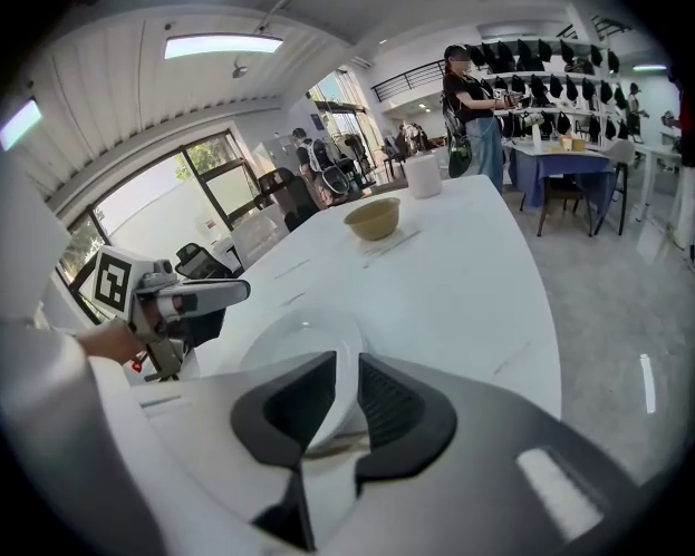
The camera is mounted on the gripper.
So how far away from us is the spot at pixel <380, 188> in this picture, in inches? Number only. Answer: 117.0
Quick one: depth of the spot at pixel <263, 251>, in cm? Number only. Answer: 111.1
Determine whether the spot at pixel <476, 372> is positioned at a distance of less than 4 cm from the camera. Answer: No.
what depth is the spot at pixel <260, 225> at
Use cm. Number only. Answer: 104.4
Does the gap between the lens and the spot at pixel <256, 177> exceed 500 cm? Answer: No.
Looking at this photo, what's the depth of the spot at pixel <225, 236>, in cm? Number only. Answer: 223.6
